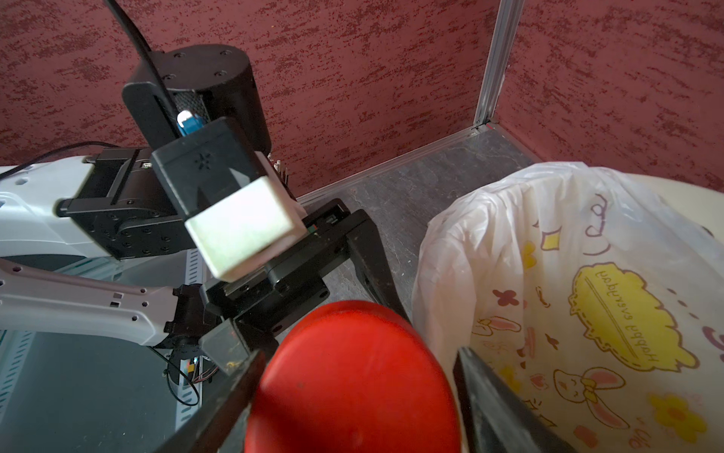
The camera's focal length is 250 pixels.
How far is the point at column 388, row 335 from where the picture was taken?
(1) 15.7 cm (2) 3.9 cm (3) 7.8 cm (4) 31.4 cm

3

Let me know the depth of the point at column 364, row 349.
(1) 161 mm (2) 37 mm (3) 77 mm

3

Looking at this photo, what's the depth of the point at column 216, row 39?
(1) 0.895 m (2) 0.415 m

2

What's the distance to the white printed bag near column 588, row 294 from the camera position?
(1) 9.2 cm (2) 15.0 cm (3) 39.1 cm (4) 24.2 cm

4

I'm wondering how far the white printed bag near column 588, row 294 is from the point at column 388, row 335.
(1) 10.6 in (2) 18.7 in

1

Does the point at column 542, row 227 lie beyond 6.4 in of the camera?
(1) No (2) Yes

2

